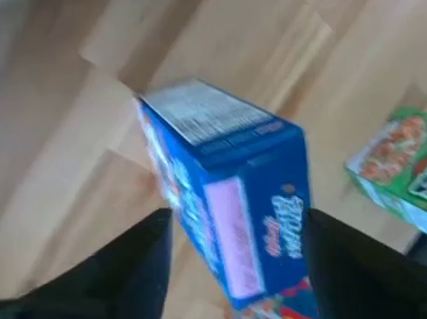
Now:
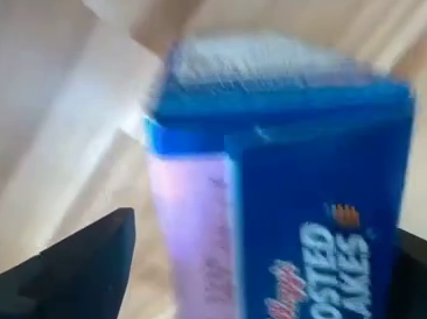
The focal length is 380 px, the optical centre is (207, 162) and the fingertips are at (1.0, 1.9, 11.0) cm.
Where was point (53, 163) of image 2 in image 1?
[50, 183]
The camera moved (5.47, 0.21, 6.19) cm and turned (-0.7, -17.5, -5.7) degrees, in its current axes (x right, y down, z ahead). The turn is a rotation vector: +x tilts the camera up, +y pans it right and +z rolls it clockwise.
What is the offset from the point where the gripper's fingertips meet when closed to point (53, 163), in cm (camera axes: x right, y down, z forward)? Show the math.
Same point in image 1: (50, 183)
Lens distortion: small
With the camera's turn undone = (50, 183) rotated by (0.7, 17.5, 5.7) degrees = (173, 168)
Disparity in x = 173 - 53 = 120 px
Pixels from centre = 173 - 207 = -34 px
Depth = (focal length × move right - pixels from centre × move ahead) / disparity = (380 × 5.47 - (-34) × 6.19) / 120 = (2078.6 - (-210.46)) / 120 = 2289.06 / 120 = 19.1 cm
Right of the camera = (x - centre x) × depth / focal length = (53 - 207) × 19.1 / 380 = -7.7 cm
Down from the camera = (y - centre y) × depth / focal length = (163 - 162) × 19.1 / 380 = 0.1 cm
From the fingertips = (right, down, depth) - fingertips = (-7.7, 0.1, 19.1) - (1.0, 1.9, 11.0) = (-8.7, -1.8, 8.1) cm
Between the fingers? no
